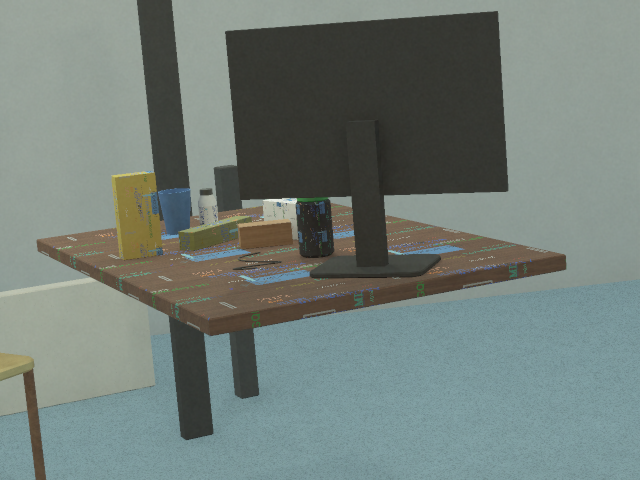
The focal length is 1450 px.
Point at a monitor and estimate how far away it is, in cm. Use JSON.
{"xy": [369, 120], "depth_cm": 264.9}
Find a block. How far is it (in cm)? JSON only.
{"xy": [265, 234], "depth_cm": 303.5}
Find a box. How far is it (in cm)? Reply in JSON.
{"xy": [137, 215], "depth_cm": 301.6}
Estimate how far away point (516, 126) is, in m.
6.106
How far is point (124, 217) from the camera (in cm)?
300.7
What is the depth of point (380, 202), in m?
2.656
